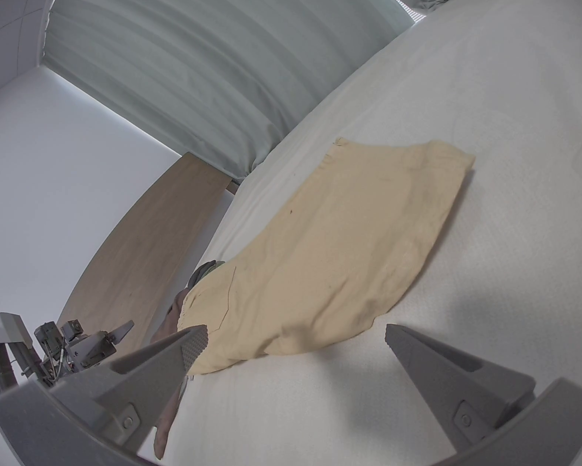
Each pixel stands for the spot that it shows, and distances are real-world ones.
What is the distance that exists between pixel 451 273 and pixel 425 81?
0.291 m

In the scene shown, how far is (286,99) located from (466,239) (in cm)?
111.0

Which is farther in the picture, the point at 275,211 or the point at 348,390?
the point at 275,211

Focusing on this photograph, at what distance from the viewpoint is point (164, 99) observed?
0.938 meters

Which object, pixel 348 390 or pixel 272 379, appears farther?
pixel 272 379

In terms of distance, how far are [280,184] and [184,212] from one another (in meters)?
0.813

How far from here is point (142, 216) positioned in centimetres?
87.9

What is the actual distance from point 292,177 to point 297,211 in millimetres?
176

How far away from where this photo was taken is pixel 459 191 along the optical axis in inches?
4.07

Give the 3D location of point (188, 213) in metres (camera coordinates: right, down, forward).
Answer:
(-0.607, -0.111, 1.050)

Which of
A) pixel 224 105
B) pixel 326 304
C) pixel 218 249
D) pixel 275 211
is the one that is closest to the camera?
pixel 326 304

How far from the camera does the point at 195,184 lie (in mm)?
1159

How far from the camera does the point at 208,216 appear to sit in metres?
1.122

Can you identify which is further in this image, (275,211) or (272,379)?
(275,211)

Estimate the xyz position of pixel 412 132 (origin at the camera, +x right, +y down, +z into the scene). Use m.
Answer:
(0.135, -0.111, 0.176)

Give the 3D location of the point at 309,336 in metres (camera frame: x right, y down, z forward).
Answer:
(0.013, 0.075, 0.130)

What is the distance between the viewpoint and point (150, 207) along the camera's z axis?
92.2 cm

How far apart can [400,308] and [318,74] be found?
1.086 m

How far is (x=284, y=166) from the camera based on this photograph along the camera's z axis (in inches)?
22.73

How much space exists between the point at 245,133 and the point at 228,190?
1.385 ft

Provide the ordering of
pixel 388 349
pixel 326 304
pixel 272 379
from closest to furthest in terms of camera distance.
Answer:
1. pixel 388 349
2. pixel 326 304
3. pixel 272 379

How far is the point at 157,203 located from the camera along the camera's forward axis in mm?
958

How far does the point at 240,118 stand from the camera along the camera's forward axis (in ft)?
3.362
